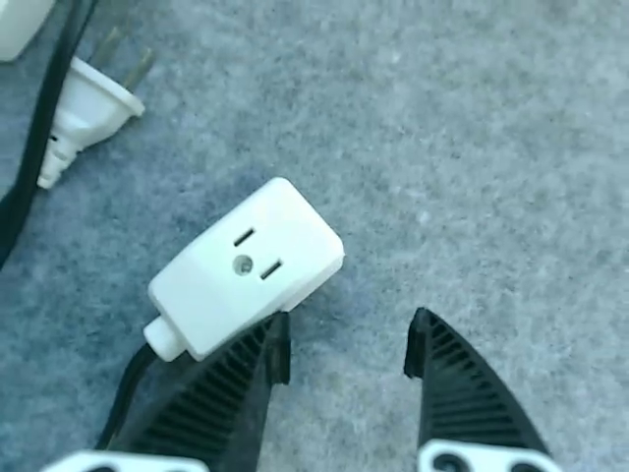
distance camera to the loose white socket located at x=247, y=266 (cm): 12.3
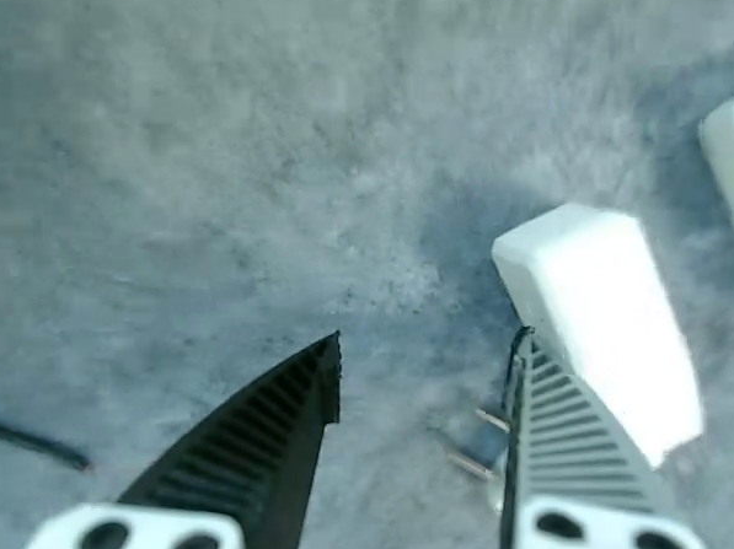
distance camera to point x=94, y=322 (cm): 14.5
